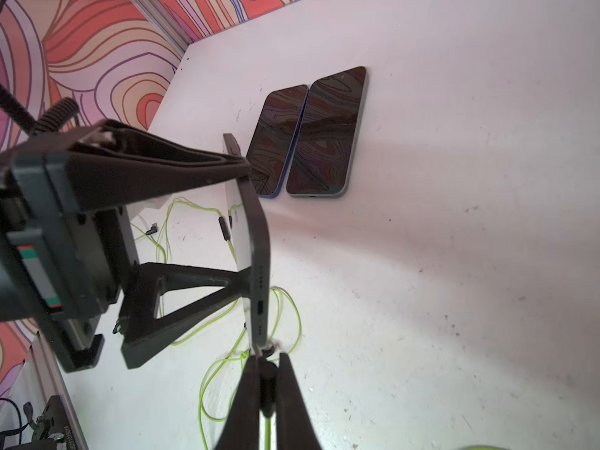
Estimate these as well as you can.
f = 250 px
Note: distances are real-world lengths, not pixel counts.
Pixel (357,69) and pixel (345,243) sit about 0.195 m from each other.
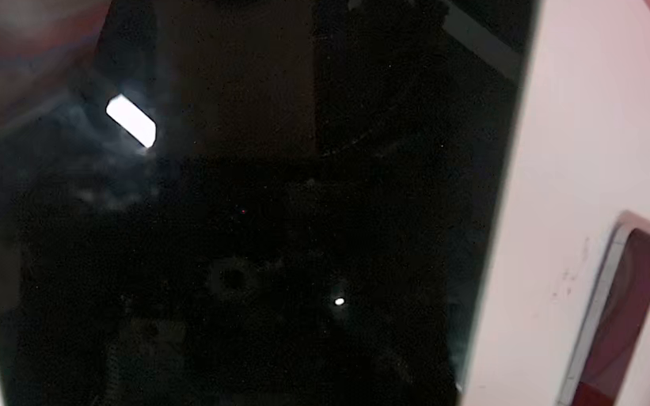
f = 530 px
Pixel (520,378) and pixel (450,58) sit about 0.372 m from each other.
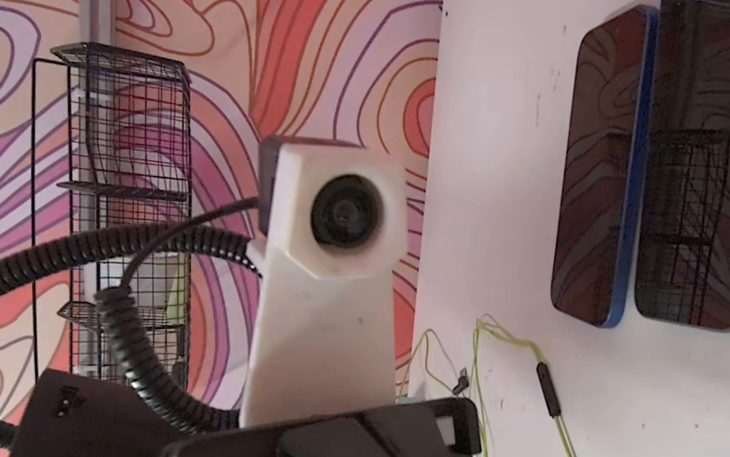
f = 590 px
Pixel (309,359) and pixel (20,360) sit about 0.657 m from each other.
